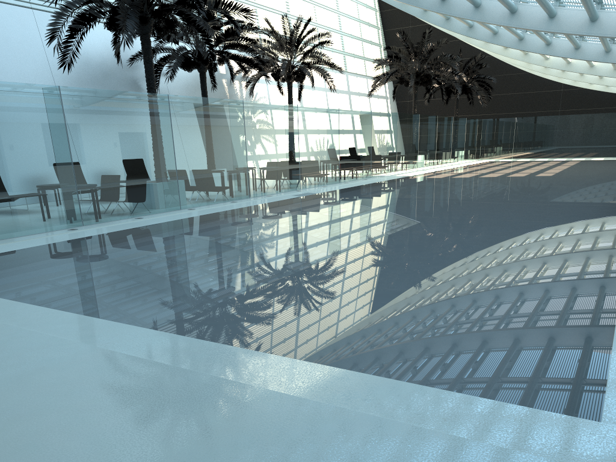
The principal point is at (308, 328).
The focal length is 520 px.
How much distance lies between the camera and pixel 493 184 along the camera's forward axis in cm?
1782

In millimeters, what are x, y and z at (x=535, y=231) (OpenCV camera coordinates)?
(3801, -1614, 8755)

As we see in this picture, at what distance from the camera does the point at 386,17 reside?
126ft

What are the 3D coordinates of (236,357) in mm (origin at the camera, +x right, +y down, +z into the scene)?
(-538, 215, 3958)

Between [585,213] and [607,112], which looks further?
[607,112]

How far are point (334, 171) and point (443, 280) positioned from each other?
1451cm

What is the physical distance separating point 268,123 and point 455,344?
525 inches

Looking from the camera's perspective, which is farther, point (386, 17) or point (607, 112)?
point (386, 17)

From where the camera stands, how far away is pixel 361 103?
35.0 m

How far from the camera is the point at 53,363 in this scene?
3858 millimetres

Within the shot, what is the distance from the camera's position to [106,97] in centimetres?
1084

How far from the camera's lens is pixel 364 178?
21.7m

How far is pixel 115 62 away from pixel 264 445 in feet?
66.0

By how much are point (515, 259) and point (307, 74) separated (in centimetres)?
1871

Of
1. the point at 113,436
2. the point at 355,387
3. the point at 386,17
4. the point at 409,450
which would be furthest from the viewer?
the point at 386,17

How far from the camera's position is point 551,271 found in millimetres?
6199

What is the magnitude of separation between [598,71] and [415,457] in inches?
1031

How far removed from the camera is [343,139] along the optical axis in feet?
64.6

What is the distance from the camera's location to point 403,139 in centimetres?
2461

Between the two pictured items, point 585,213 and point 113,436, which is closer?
point 113,436

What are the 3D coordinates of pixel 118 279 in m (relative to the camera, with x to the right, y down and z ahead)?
(-2.34, -0.61, 6.49)

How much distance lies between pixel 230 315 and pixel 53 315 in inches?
69.3

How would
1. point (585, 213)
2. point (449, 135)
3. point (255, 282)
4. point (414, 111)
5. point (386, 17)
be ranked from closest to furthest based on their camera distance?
1. point (255, 282)
2. point (585, 213)
3. point (414, 111)
4. point (449, 135)
5. point (386, 17)
